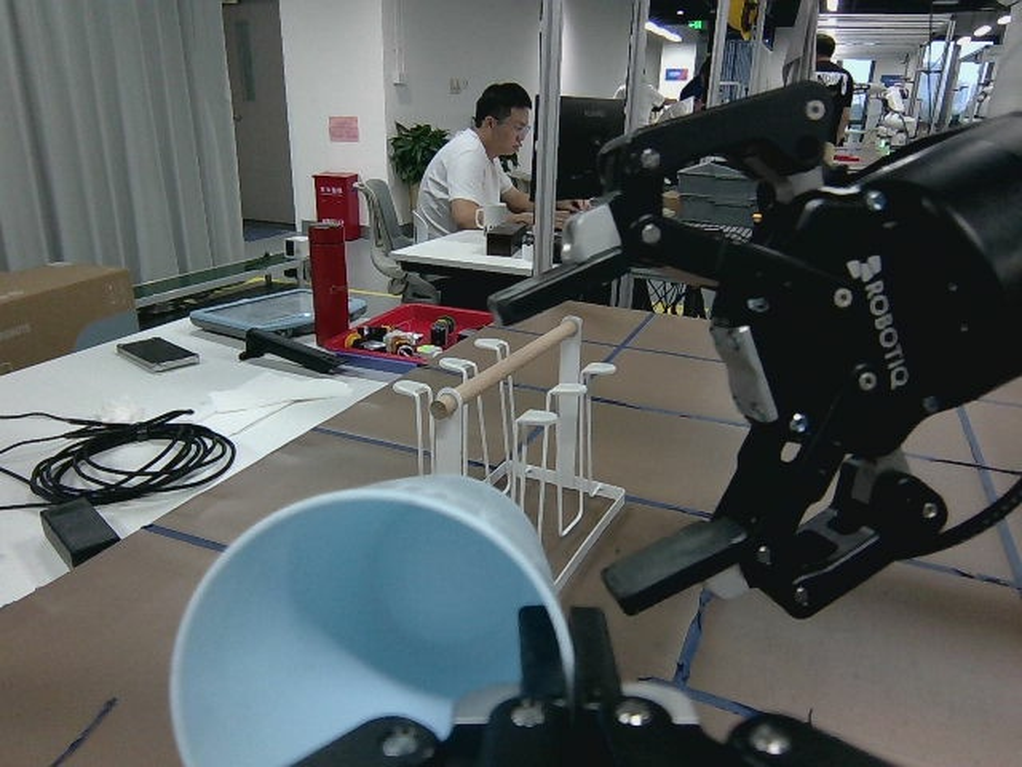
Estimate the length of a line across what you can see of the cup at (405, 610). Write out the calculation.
Real size: about 8.1 cm
Edge pixels: (174, 650), (553, 586)
Size in pixels = sqrt((553 - 174)^2 + (650 - 586)^2) = 384 px
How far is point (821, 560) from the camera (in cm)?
22.7
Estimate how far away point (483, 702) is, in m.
0.127
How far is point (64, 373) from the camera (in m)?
1.221
